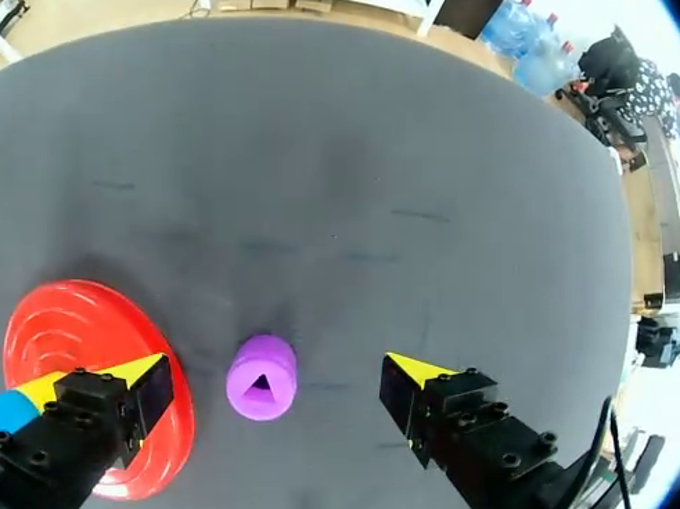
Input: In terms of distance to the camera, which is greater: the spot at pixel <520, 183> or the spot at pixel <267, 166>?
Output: The spot at pixel <520, 183>, I'd say.
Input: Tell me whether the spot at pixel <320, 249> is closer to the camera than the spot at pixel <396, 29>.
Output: Yes
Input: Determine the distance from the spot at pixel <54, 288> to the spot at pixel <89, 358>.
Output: About 5.5 centimetres, straight-line.
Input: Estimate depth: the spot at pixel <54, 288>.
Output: Approximately 12.2 centimetres.
